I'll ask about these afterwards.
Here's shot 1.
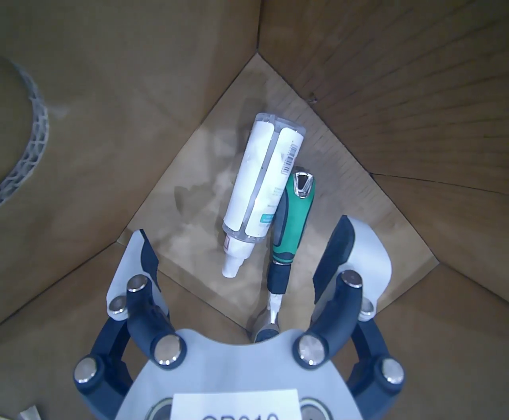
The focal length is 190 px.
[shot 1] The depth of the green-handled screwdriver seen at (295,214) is 170mm.
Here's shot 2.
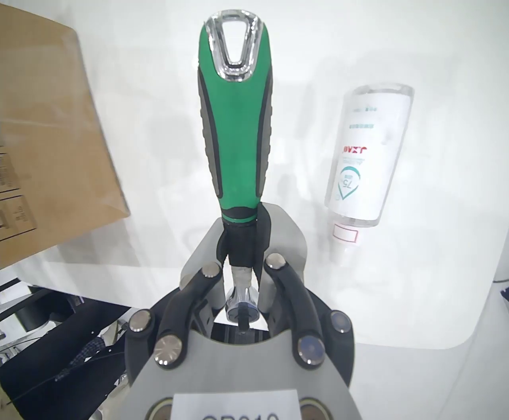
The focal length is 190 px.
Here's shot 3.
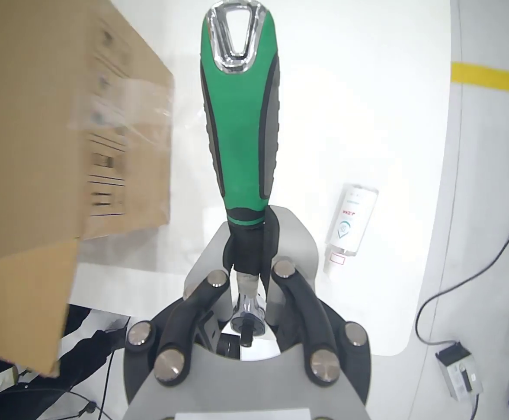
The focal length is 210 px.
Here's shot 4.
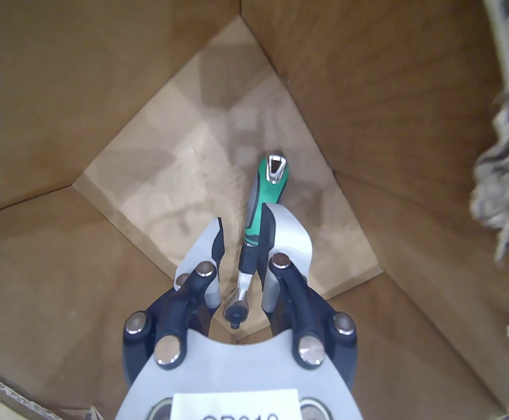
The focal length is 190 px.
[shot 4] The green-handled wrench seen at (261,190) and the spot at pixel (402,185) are 98mm apart.
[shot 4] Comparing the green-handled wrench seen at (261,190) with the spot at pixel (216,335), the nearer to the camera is the green-handled wrench seen at (261,190).
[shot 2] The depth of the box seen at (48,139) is 182mm.
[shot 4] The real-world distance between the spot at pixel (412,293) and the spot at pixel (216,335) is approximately 218mm.
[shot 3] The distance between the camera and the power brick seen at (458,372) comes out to 742mm.
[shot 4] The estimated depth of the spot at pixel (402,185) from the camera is 91mm.
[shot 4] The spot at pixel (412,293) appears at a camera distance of 168mm.
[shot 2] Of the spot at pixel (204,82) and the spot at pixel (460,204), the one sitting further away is the spot at pixel (460,204).
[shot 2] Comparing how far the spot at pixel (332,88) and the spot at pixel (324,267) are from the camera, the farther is the spot at pixel (324,267).
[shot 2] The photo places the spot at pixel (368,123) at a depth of 120mm.
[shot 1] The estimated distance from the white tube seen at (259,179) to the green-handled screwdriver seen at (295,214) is 49mm.
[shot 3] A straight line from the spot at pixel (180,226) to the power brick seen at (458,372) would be 1188mm long.
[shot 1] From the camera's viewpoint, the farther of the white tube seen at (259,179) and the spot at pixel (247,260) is the spot at pixel (247,260).
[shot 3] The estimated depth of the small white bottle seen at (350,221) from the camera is 279mm.
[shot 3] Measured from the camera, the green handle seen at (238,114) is 68mm away.
